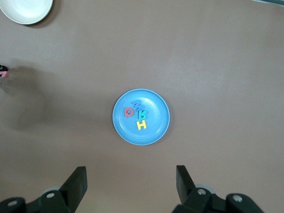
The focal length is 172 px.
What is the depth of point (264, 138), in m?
0.594
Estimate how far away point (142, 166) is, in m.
0.634
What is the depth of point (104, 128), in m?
0.630
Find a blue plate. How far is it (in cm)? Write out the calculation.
Pixel: (156, 131)
Edge pixels: (112, 117), (169, 117)
Span in the image = 169 - 112 = 57 px
Physical span ≈ 19.9 cm
Distance from the camera = focal length × physical span / span in the image = 172 × 19.9 / 57 = 60.0 cm
